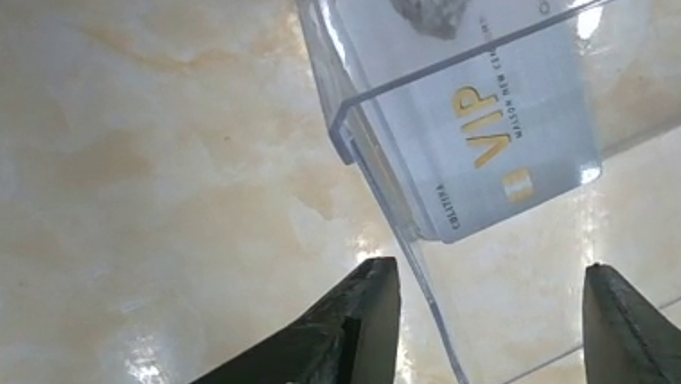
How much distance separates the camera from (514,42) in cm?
21.0

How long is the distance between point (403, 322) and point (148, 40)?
0.414 feet

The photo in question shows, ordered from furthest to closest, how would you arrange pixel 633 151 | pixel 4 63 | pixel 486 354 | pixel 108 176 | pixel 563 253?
pixel 486 354 > pixel 563 253 > pixel 633 151 > pixel 108 176 > pixel 4 63

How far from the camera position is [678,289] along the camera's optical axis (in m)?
0.281

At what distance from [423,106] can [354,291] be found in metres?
0.102

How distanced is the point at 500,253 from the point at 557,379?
0.077m

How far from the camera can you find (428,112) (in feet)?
0.714

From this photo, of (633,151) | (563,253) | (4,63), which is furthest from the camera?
(563,253)

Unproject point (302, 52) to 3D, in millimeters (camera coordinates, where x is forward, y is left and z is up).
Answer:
(203, 9, 36)

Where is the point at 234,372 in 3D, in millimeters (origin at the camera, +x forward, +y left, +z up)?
(96, 12, -21)

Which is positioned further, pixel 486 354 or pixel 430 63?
pixel 486 354

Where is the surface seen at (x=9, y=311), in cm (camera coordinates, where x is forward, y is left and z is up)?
(23.6, 9.0, -3.3)

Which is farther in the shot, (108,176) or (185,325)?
(185,325)

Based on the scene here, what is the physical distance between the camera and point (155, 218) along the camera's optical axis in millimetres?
225

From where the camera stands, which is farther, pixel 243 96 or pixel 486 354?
pixel 486 354

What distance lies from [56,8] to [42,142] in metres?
0.036

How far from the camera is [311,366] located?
0.095m

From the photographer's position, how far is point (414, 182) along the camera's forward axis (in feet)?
0.755

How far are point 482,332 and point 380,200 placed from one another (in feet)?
0.244

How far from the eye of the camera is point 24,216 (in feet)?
0.718

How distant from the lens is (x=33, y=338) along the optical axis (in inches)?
9.54

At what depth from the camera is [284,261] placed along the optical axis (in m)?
0.242

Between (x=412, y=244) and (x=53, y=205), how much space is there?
0.101m
